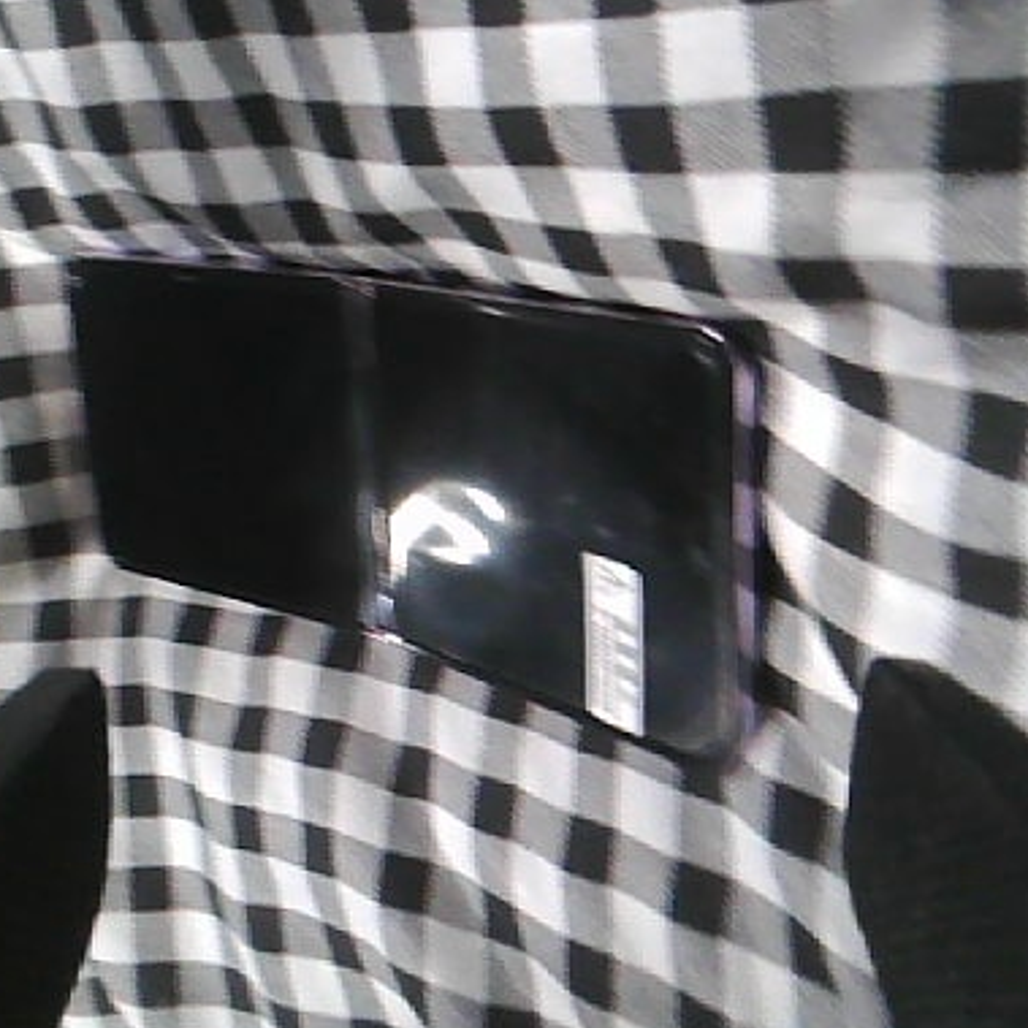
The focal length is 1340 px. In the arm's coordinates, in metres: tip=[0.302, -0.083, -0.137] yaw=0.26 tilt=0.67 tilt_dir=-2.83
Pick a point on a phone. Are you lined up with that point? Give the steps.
Phone: at (416, 503)
Where the gripper would land if it went straight down: (863, 466)
Gap right in the image ≈ -0.081 m
Gap up in the image ≈ -0.032 m
Image right, in the arm's axes = (cos(yaw), sin(yaw)) = (cos(0.26), sin(0.26)) = (0.966, 0.257)
Image up, in the arm's axes = (-sin(yaw), cos(yaw)) = (-0.257, 0.966)
Move = gap right · image right + gap up · image up = -0.081 · (0.966, 0.257) + (-0.032) · (-0.257, 0.966) = (-0.070, -0.052) m
Goal = tip + move = (0.302, -0.083) + (-0.070, -0.052) = (0.232, -0.135) m
Distance to move = √((-0.070)² + (-0.052)²) = 0.087 m
Lined up (within 0.02 m)? 0.087 ≥ 0.02, so no
